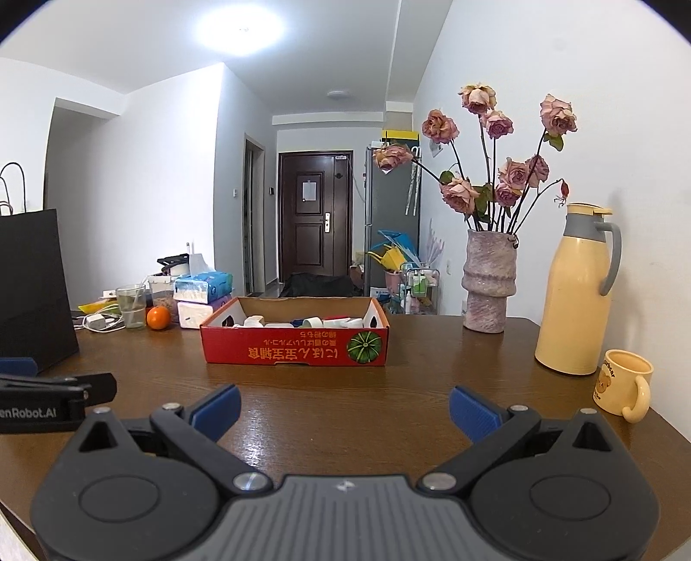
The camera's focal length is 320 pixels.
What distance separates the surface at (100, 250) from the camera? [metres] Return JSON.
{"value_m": 2.88}
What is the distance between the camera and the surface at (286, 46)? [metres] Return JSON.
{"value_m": 2.23}
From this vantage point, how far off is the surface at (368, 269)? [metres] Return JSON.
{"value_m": 3.35}
